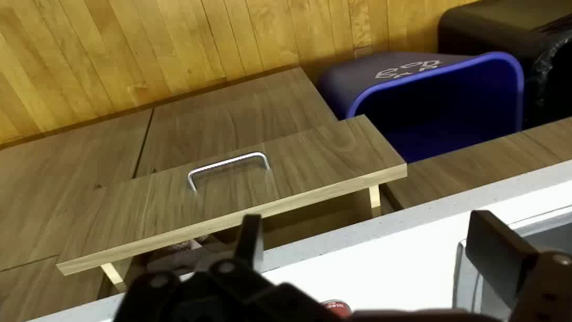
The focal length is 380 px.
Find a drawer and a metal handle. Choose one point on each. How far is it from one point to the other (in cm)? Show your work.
Drawer: at (332, 160), depth ≈ 51.4 cm
Metal handle: at (213, 165), depth ≈ 52.7 cm
Gap in the image plane ≈ 16.2 cm
Depth gap = 52.7 - 51.4 = 1.3 cm
Total distance = sqrt(gap in the image plane^2 + depth gap^2) = sqrt(16.2^2 + 1.3^2) = 16.3 cm
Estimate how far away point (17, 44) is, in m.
1.074
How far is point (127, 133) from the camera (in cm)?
98.7
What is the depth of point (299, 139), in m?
0.577
